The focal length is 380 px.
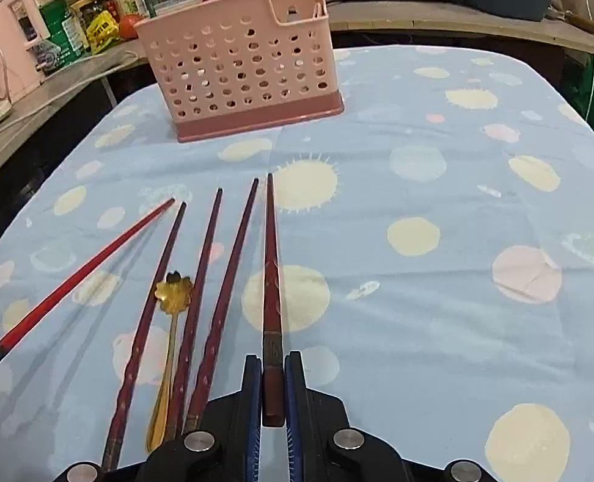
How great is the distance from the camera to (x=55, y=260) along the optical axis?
0.295 metres

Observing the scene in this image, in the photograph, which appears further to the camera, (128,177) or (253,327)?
(128,177)

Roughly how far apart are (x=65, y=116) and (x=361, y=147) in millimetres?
611

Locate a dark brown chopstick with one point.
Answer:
(272, 267)

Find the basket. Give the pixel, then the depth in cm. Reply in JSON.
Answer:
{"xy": [242, 60], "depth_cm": 33.5}

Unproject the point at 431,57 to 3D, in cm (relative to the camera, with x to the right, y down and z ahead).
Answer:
(19.9, -27.3, 48.5)

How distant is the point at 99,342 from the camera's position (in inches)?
8.75

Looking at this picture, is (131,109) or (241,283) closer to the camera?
(241,283)

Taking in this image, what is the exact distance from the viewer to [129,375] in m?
0.201

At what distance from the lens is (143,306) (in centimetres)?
23.8

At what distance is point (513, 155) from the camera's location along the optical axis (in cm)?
28.7

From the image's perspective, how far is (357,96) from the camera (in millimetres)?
401

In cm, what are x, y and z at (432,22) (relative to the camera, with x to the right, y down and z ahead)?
(24.2, -38.8, 55.6)

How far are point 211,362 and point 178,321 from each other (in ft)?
0.136

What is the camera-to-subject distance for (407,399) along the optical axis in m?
0.167

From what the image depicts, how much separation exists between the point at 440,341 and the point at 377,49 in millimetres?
494

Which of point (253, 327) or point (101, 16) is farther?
point (101, 16)

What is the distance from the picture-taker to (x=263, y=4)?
0.295m

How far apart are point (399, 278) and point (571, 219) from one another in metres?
0.149
